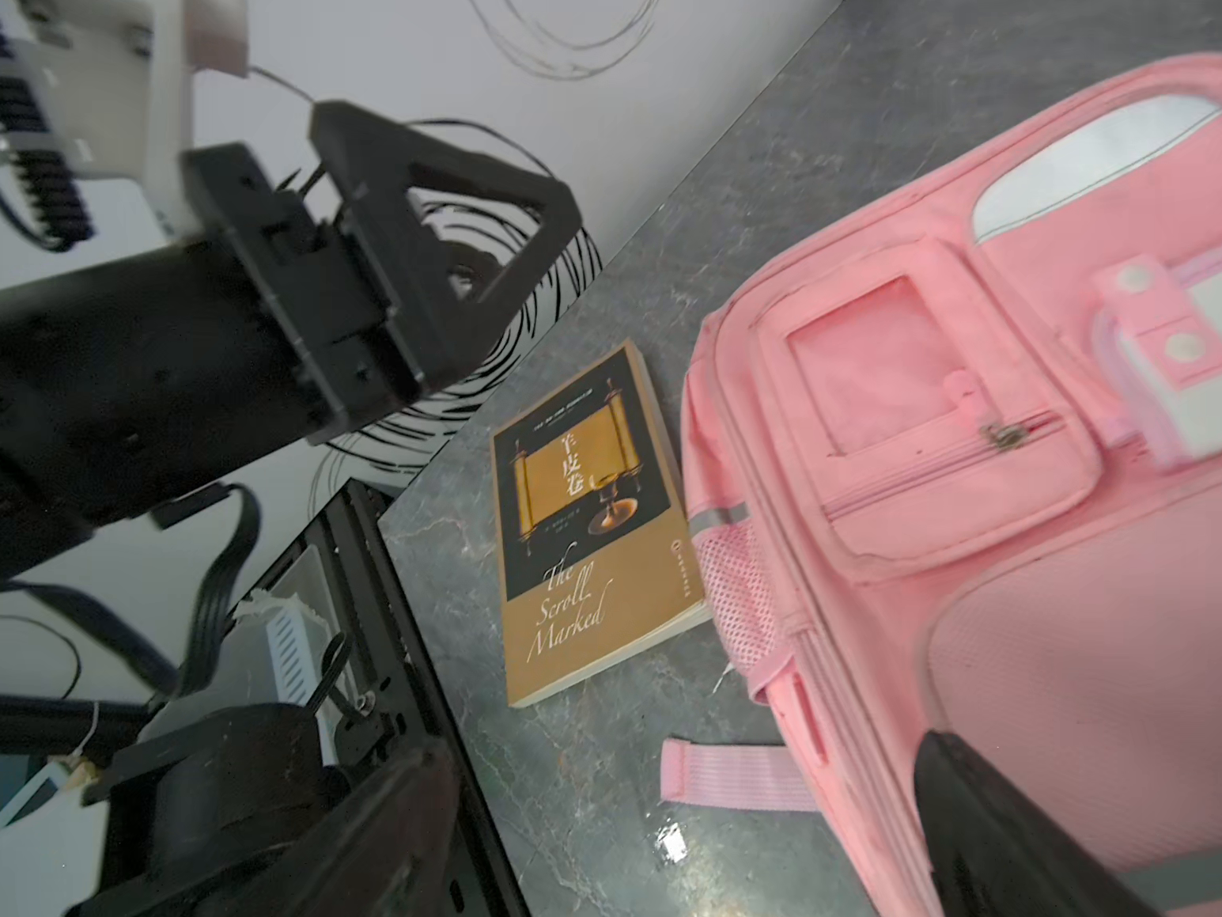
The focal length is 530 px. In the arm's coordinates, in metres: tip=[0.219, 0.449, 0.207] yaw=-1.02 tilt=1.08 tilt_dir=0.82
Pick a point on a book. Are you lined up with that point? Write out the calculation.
Book: at (589, 521)
Where the gripper would land if it went straight down: (840, 782)
Offset right in the image ≈ -0.149 m
Offset up in the image ≈ 0.145 m
Image right, in the arm's axes = (cos(yaw), sin(yaw)) = (cos(-1.02), sin(-1.02)) = (0.523, -0.852)
Image up, in the arm's axes = (-sin(yaw), cos(yaw)) = (0.852, 0.523)
Move = offset right * image right + offset up * image up = -0.149 * (0.523, -0.852) + 0.145 * (0.852, 0.523) = (0.046, 0.203) m
Target = tip + move = (0.219, 0.449) + (0.046, 0.203) = (0.265, 0.652) m
Length of the move = sqrt(0.046^2 + 0.203^2) = 0.208 m
Lined up (within 0.02 m)? 0.208 >= 0.02, so no
